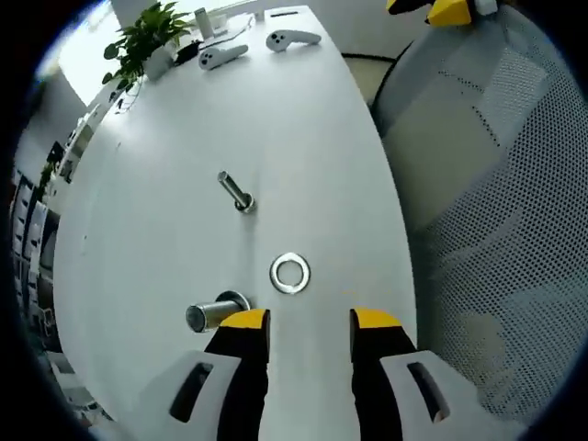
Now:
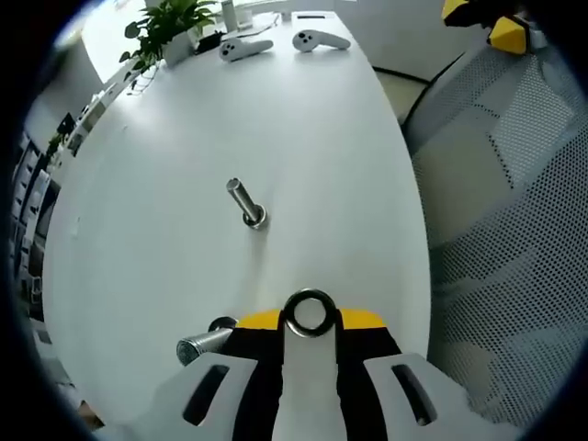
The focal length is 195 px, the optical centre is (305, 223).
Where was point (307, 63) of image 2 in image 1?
[282, 62]
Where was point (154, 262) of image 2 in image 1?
[160, 257]
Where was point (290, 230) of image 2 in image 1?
[276, 210]
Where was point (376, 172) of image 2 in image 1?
[349, 152]
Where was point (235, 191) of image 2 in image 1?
[225, 181]
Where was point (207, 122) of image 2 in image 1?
[194, 128]
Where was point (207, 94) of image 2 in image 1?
[191, 102]
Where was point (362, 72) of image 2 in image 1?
[333, 63]
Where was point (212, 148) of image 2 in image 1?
[202, 150]
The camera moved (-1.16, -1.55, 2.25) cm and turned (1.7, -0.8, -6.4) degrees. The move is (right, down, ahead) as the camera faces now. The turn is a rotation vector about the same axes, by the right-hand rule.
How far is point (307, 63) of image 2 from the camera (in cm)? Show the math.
In image 1: (282, 62)
Lens distortion: too large to triangulate
Depth ≈ 28.7 cm
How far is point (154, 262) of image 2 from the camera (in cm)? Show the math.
In image 1: (160, 257)
Lens distortion: too large to triangulate
Depth ≈ 15.9 cm
